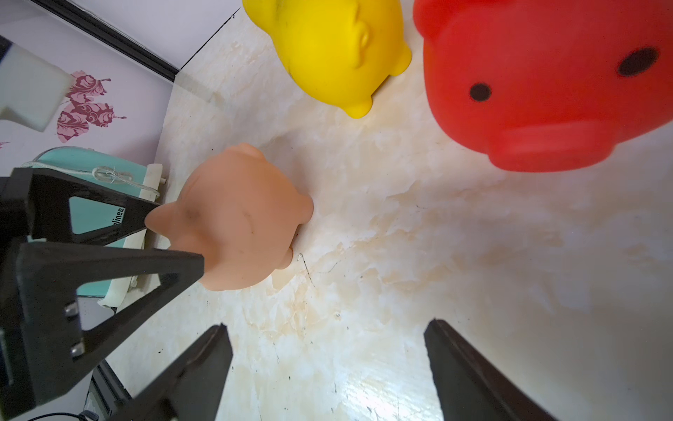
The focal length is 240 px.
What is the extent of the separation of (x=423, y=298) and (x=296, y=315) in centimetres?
12.2

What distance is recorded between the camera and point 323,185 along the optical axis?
245mm

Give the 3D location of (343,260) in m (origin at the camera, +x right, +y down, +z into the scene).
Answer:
(0.014, 0.047, 0.209)

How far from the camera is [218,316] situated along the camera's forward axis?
302mm

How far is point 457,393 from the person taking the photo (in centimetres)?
7.7

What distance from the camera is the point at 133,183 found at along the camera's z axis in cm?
46.9

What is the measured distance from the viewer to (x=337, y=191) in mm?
231

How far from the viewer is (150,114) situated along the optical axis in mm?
681

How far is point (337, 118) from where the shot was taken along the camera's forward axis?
0.833 ft

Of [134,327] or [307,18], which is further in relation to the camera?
[307,18]

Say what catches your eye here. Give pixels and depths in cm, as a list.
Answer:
- yellow plastic pig [328,47]: 16.4 cm
- red plastic pig [546,91]: 8.2 cm
- marbled table [400,237]: 18.3 cm

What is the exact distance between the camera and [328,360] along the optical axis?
196 mm

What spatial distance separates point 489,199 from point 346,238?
111 millimetres

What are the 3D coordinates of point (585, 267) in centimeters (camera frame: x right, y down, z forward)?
(13.3, 3.1, 12.1)

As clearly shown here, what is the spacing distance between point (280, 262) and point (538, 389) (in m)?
0.18

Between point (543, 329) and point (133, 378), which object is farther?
point (133, 378)

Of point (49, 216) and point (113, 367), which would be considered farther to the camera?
point (113, 367)

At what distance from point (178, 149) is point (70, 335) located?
520 millimetres
